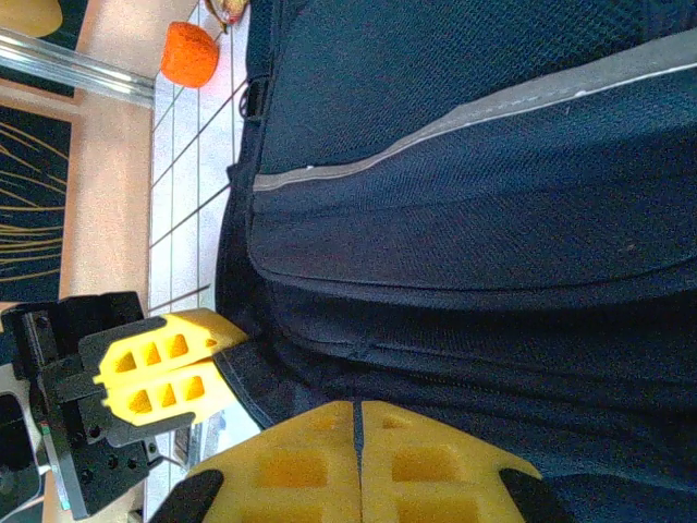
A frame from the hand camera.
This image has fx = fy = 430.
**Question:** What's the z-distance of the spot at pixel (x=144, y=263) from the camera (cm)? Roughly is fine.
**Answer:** 70 centimetres

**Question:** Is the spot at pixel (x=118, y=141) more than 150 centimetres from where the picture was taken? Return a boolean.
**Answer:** False

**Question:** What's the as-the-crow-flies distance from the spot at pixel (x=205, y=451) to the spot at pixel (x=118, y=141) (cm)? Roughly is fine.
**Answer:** 58 centimetres

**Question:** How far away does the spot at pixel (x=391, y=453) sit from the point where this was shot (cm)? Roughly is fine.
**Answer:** 7 centimetres

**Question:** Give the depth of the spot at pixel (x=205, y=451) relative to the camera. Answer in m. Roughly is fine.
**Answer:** 0.45 metres

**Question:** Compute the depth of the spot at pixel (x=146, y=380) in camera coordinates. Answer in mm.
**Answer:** 190 millimetres

